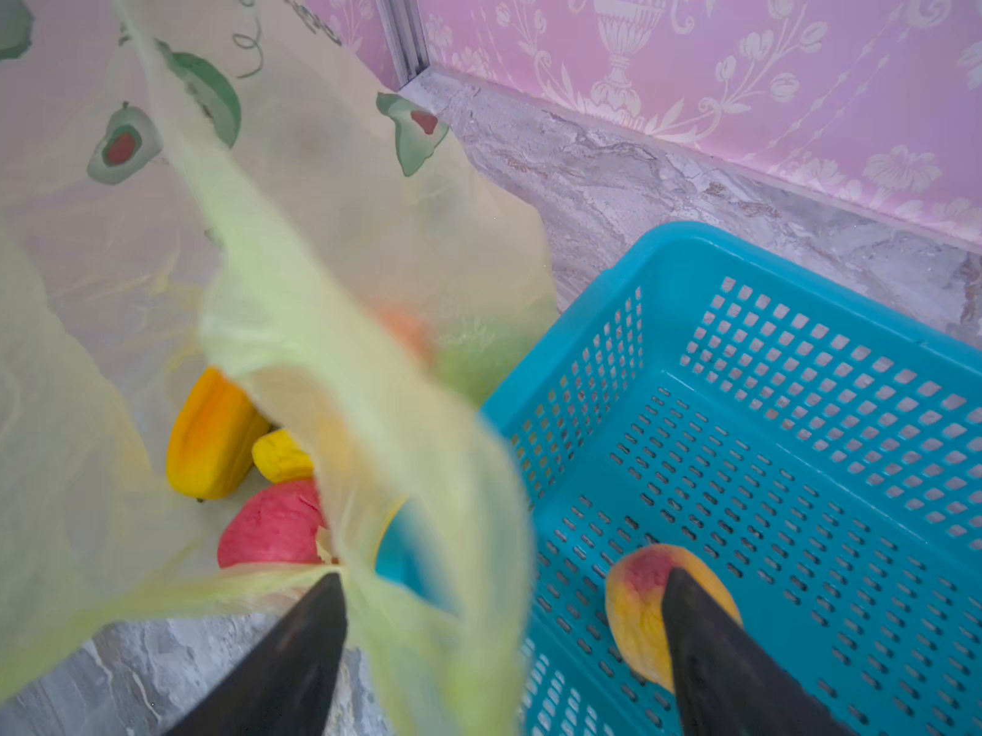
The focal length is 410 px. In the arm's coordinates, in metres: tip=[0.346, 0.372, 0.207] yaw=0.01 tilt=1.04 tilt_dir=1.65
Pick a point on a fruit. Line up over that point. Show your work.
Fruit: at (274, 530)
Spot straight below the gripper: (531, 624)
Offset right in the image ≈ -0.144 m
Offset up in the image ≈ 0.043 m
Image right, in the arm's axes = (cos(yaw), sin(yaw)) = (cos(0.01), sin(0.01)) = (1.000, 0.010)
Image up, in the arm's axes = (-sin(yaw), cos(yaw)) = (-0.010, 1.000)
Move = offset right × image right + offset up × image up = -0.144 × (1.000, 0.010) + 0.043 × (-0.010, 1.000) = (-0.144, 0.042) m
Goal = tip + move = (0.346, 0.372) + (-0.144, 0.042) = (0.202, 0.414) m
Distance to move = √((-0.144)² + 0.042²) = 0.150 m
Lined up before the move (within 0.02 m)? 0.150 ≥ 0.02, so no
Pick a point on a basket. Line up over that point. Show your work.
Basket: at (728, 412)
Spot straight below the gripper: (531, 624)
Offset right in the image ≈ 0.148 m
Offset up in the image ≈ 0.122 m
Image right, in the arm's axes = (cos(yaw), sin(yaw)) = (cos(0.01), sin(0.01)) = (1.000, 0.010)
Image up, in the arm's axes = (-sin(yaw), cos(yaw)) = (-0.010, 1.000)
Move = offset right × image right + offset up × image up = 0.148 × (1.000, 0.010) + 0.122 × (-0.010, 1.000) = (0.147, 0.123) m
Goal = tip + move = (0.346, 0.372) + (0.147, 0.123) = (0.493, 0.495) m
Distance to move = √(0.147² + 0.123²) = 0.192 m
Lined up before the move (within 0.02 m)? 0.192 ≥ 0.02, so no
